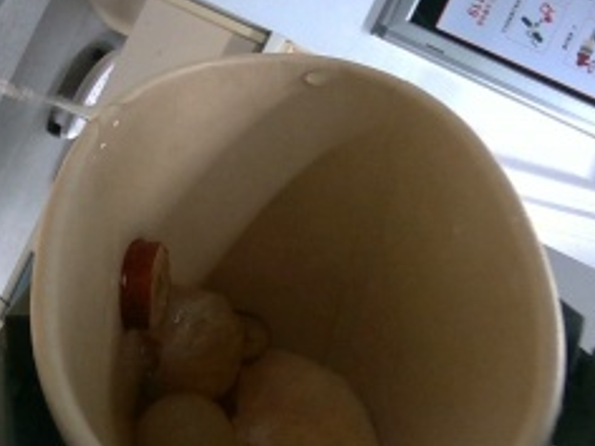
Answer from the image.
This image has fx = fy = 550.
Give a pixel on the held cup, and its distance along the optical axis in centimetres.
(x=392, y=235), 11.8 centimetres
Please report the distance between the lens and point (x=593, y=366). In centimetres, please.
7.3
